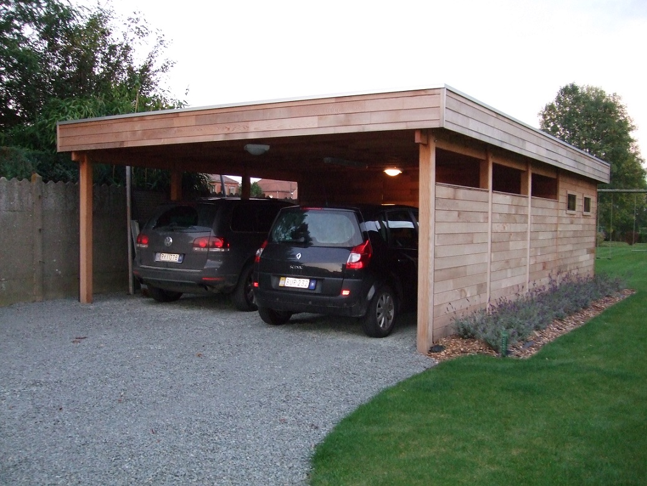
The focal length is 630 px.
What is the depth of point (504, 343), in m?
6.848
